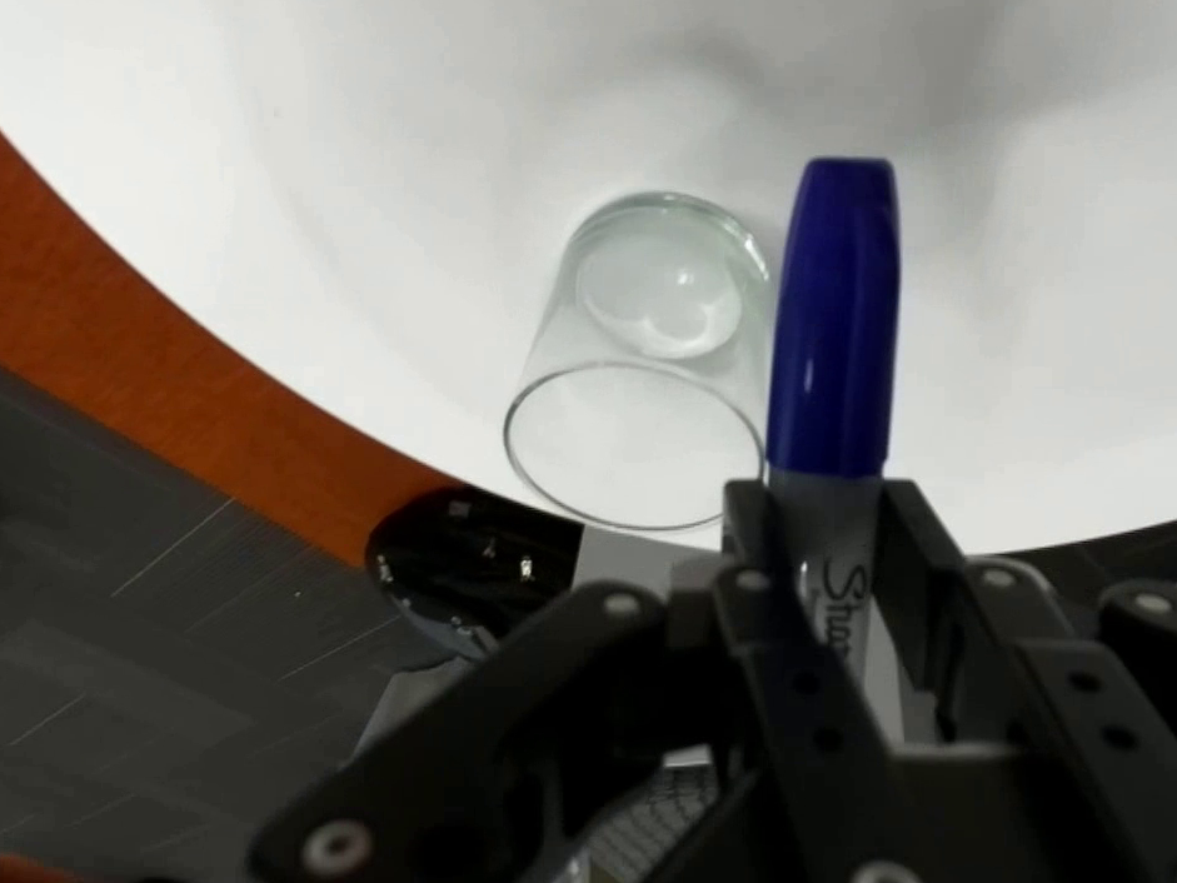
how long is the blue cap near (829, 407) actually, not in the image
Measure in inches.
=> About 1.9 in.
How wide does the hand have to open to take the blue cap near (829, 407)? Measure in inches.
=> About 0.7 in.
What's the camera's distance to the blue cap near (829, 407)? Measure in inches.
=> About 5.5 in.
